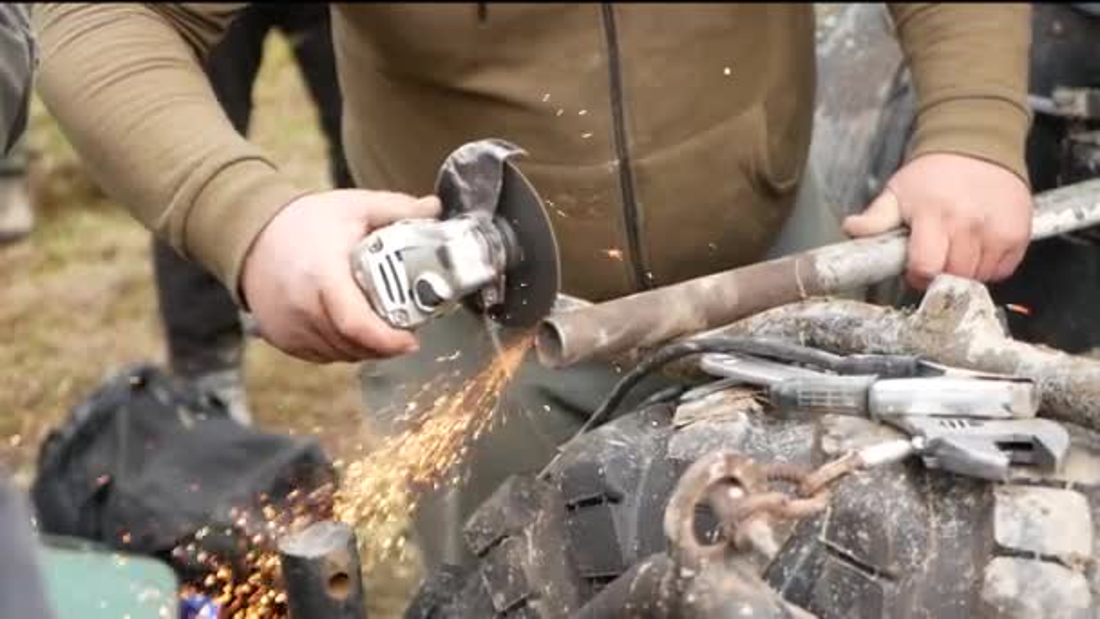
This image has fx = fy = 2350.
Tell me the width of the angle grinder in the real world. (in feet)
0.4

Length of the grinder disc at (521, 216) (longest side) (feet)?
0.4

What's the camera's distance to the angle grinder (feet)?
5.2

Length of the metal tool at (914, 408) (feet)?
0.8

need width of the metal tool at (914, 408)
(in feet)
0.2

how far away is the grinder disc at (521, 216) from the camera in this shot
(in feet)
5.3

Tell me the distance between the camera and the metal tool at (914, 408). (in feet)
4.8

